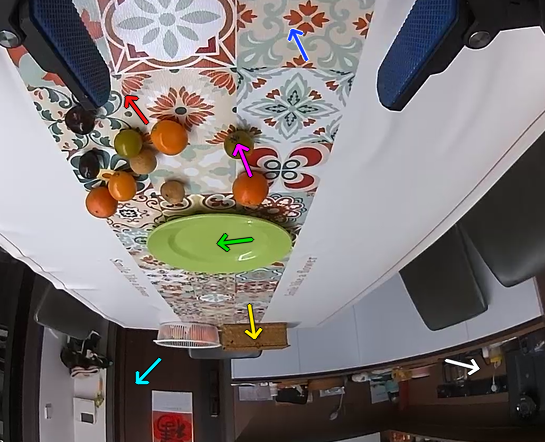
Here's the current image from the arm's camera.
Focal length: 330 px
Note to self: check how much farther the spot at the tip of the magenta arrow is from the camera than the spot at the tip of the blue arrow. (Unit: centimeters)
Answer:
8.1 cm behind.
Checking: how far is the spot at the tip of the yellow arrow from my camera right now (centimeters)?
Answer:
The camera is 120.5 cm from the spot at the tip of the yellow arrow.
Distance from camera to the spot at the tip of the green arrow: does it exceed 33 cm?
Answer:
Yep.
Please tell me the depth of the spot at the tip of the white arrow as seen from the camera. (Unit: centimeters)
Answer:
It's about 139.6 cm away.
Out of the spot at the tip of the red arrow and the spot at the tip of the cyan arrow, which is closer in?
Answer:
The spot at the tip of the red arrow is nearer the lens.
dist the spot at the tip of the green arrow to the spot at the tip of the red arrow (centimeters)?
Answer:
30.6 cm or so.
